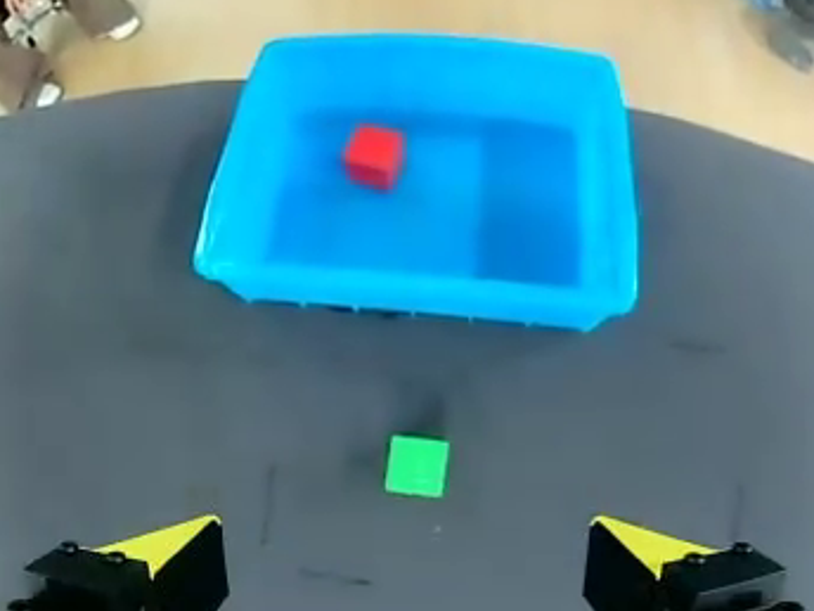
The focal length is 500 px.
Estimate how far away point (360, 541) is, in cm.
27.9
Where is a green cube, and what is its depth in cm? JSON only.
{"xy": [415, 458], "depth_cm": 26.0}
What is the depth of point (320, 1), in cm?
128.0
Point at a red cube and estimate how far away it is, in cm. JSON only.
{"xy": [372, 155], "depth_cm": 29.2}
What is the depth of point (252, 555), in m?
0.279
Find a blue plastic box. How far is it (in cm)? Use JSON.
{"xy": [509, 216], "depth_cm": 31.3}
